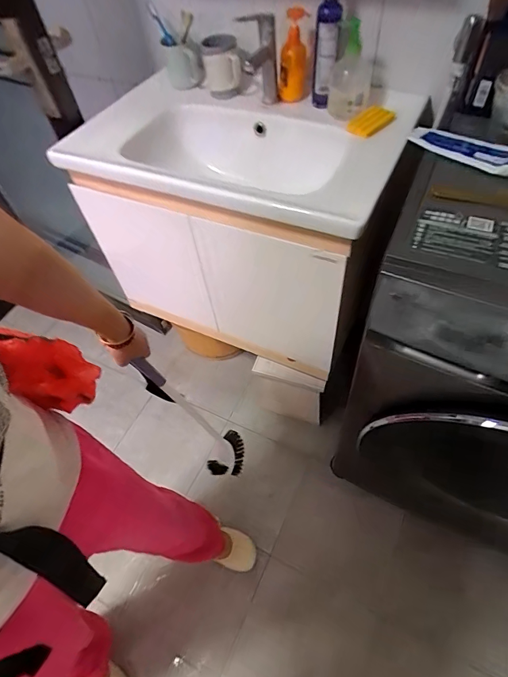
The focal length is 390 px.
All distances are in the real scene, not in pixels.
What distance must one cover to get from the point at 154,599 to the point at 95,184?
1.092 meters

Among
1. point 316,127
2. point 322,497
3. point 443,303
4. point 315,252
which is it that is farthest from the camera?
point 322,497

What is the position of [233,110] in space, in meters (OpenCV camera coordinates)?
(-0.050, -0.557, 0.943)

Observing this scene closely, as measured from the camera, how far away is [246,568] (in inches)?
42.71

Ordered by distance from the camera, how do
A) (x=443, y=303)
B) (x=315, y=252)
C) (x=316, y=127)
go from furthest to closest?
(x=316, y=127) > (x=315, y=252) > (x=443, y=303)

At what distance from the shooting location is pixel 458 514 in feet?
3.076

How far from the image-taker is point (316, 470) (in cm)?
121.3

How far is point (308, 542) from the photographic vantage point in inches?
43.41

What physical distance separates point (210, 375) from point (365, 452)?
2.232ft

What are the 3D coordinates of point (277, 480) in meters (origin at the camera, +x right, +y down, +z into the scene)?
(0.073, 0.447, 1.220)

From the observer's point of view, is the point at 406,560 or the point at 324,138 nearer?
the point at 324,138

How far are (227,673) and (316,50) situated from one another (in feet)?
4.882

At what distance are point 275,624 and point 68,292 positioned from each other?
1.003m

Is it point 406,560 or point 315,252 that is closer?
point 315,252

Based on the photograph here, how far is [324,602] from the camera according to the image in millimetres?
1026

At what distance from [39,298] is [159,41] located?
917mm

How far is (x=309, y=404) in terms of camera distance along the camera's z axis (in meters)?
1.236

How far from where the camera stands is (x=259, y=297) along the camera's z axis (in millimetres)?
929

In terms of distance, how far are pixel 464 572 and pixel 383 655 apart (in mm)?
294

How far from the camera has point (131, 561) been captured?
111.4 centimetres

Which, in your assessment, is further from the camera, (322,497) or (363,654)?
(322,497)

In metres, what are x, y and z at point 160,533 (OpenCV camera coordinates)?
(-0.199, 0.414, 0.823)

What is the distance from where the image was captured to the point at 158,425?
142.8 centimetres
